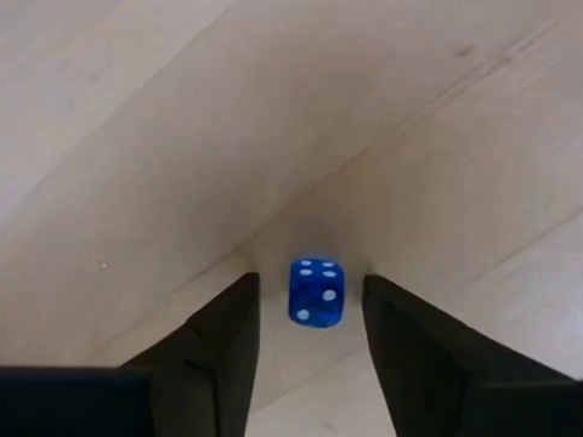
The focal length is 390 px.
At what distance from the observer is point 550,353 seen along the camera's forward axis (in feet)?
0.429

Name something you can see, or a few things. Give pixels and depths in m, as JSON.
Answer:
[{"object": "small blue die", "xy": [315, 293], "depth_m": 0.102}]

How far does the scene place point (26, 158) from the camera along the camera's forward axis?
104 mm

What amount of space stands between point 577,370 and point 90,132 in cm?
16.9

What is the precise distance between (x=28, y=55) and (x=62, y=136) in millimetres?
21

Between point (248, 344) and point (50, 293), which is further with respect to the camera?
point (50, 293)

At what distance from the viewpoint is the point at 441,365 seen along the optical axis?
6.6cm

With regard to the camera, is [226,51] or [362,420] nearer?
[226,51]

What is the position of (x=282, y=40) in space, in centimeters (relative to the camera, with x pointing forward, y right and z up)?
(9.8, -0.2, 4.4)

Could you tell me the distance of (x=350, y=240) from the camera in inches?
4.54

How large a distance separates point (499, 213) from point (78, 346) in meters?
0.136

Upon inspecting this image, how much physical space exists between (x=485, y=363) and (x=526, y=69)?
0.079 meters

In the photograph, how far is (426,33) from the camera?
9.9 centimetres

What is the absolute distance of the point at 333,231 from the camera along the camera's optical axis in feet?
0.375

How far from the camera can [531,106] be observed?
106 millimetres

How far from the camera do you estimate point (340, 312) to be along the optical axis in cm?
10.5

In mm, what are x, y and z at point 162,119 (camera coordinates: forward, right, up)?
(102, -34, 26)
